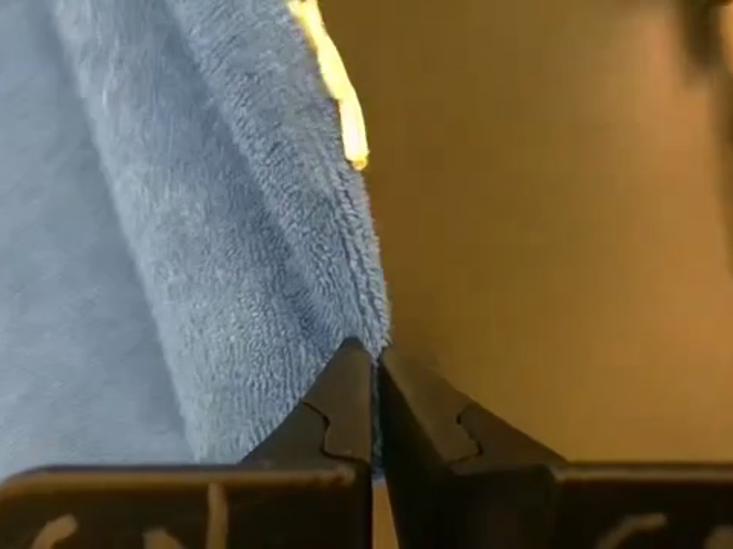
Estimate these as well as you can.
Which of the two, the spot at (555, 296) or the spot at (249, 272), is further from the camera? the spot at (555, 296)
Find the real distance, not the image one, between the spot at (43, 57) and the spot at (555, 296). about 17.2 centimeters
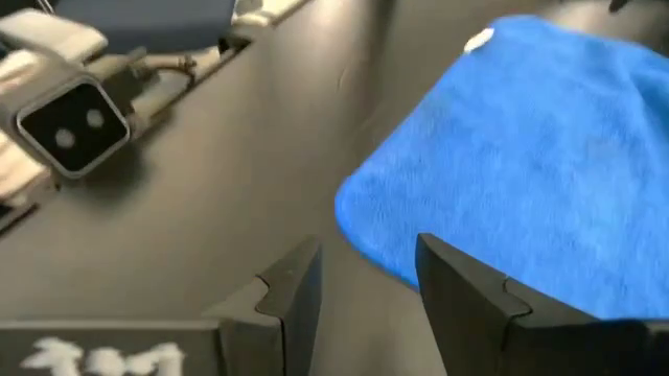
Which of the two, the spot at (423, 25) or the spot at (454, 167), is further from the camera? the spot at (423, 25)
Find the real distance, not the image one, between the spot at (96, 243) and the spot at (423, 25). about 28.8 centimeters
